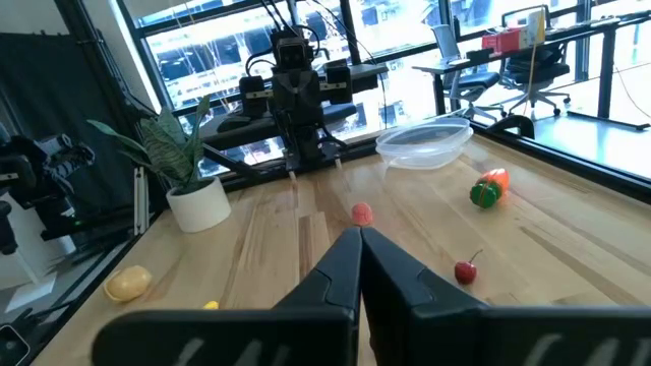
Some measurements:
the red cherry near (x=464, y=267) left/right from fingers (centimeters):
right: 12.6
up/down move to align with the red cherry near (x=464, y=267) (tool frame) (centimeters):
down: 14.0
